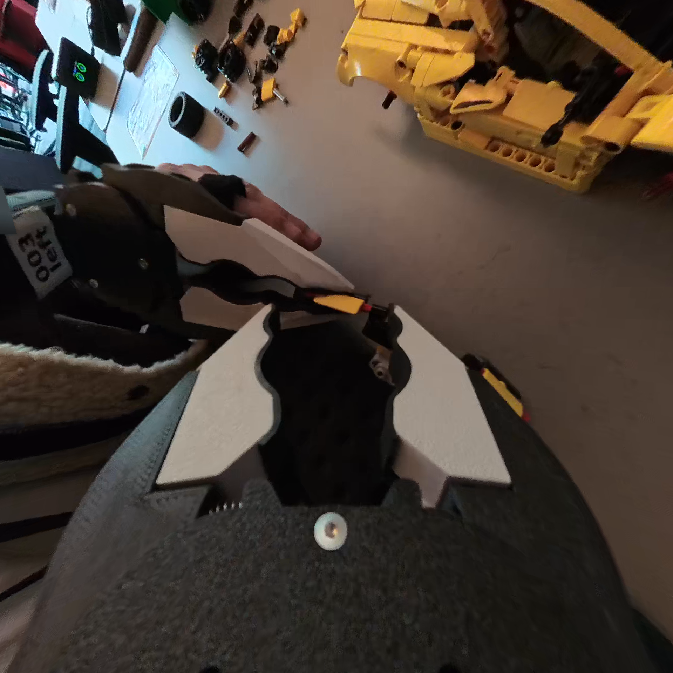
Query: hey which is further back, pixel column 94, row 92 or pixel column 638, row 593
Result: pixel column 94, row 92
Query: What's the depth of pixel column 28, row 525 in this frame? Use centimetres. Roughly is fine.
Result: 17
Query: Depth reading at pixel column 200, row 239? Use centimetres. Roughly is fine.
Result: 14
